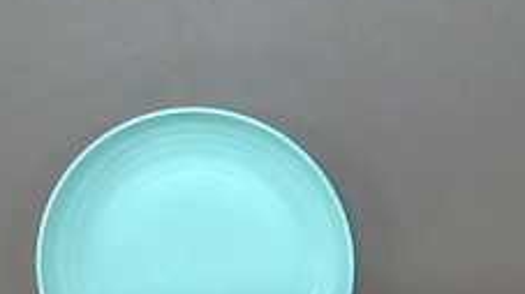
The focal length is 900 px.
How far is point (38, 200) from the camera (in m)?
0.577
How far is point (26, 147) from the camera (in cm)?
57.2
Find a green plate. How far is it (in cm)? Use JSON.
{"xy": [195, 237], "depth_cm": 57.5}
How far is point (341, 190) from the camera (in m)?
0.574
